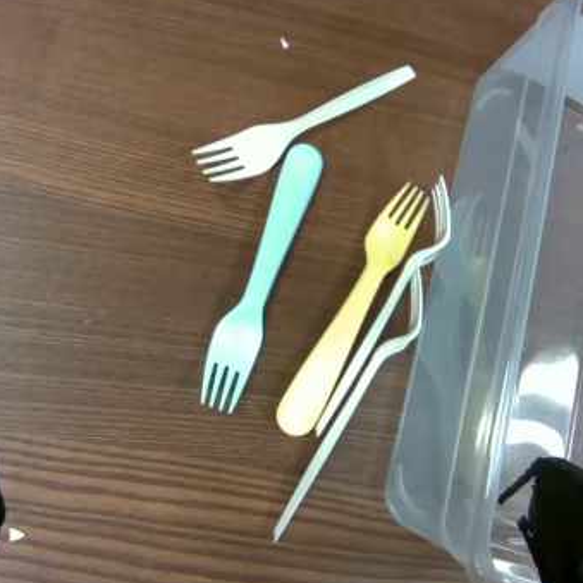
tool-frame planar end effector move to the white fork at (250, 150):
left: 9 mm, up: 2 mm
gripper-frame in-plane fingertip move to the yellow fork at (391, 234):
right: 73 mm, down: 44 mm
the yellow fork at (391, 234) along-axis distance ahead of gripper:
236 mm
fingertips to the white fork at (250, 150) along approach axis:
247 mm
